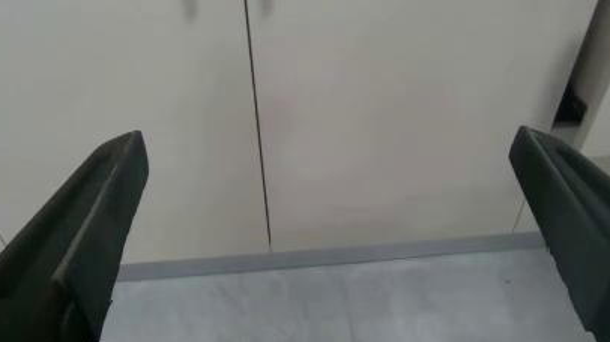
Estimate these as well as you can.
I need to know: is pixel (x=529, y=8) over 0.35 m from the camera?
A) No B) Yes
B
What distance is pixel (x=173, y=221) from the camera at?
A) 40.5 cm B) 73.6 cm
B
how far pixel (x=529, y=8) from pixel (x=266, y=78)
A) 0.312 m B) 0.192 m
A
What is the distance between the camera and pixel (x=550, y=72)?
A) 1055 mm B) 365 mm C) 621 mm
C
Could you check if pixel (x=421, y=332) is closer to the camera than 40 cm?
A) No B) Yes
A
